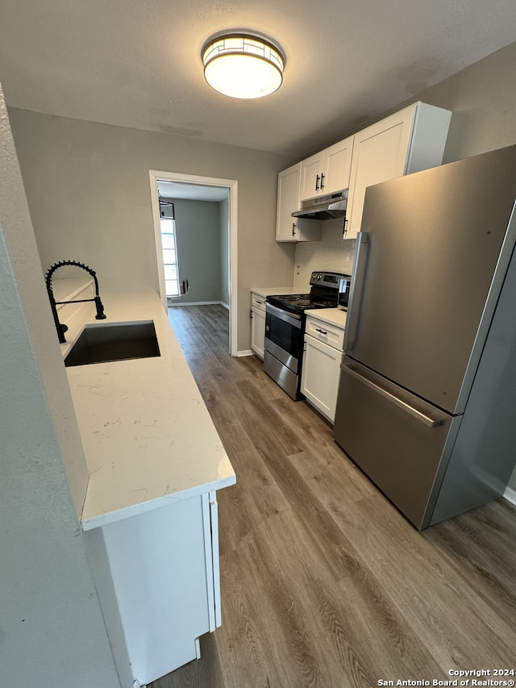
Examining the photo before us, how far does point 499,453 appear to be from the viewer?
154cm

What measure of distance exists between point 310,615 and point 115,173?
3607 mm

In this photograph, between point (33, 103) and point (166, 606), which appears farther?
point (33, 103)

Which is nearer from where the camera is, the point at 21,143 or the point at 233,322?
the point at 21,143

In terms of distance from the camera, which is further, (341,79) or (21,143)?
(21,143)

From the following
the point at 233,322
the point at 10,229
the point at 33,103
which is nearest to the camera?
the point at 10,229

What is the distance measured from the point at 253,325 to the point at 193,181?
179 cm

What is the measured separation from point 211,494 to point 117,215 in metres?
2.99

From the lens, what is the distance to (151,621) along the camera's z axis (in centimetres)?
82

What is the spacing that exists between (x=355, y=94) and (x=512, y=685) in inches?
126

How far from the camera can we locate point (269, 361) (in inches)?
126

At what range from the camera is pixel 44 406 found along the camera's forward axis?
1.44 ft

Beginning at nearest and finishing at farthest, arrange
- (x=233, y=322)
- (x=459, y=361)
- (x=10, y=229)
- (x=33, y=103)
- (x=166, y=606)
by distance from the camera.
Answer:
(x=10, y=229)
(x=166, y=606)
(x=459, y=361)
(x=33, y=103)
(x=233, y=322)

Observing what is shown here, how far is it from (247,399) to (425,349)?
1.77m

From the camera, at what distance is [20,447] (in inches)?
17.4

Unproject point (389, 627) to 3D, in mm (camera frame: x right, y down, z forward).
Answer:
(528, 1141, 1118)

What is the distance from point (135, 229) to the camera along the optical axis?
2.93 meters

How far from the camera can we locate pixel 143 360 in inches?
50.8

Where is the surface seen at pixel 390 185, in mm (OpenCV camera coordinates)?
(695, -832, 1452)

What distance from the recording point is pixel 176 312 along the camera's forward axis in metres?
6.46

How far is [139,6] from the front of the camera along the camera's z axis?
4.36ft

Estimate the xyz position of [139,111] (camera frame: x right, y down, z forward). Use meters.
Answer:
(-1.01, -1.98, 2.36)

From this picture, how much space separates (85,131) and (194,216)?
14.0 ft
